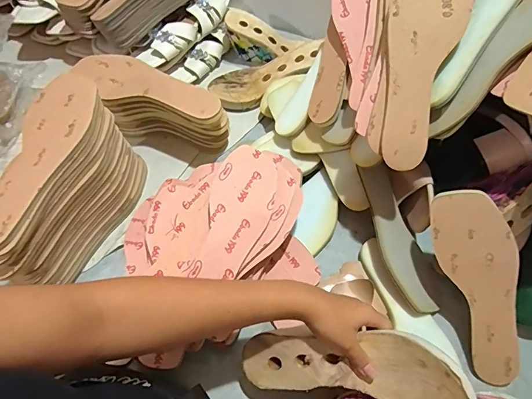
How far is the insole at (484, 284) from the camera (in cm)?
47.1
